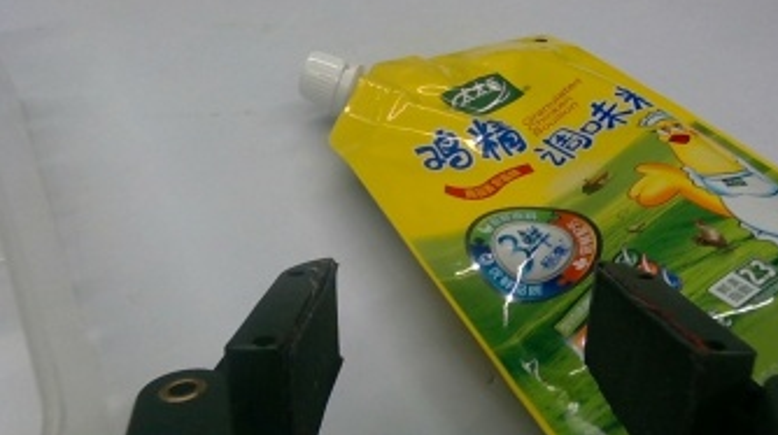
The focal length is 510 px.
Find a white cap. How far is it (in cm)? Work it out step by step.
Pixel: (324, 80)
Edges: (303, 70), (349, 93)
Size in pixels = √((349 − 303)² + (93 − 70)²) = 51 px
True size ≈ 2.1 cm
Distance from the camera = focal length × true size ÷ size in pixels = 510 × 2.1 ÷ 51 = 21.0 cm
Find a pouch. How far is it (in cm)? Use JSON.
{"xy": [571, 201], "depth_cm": 16.9}
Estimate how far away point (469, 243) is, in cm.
15.9
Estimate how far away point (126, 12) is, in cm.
26.1
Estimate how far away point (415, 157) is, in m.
0.18
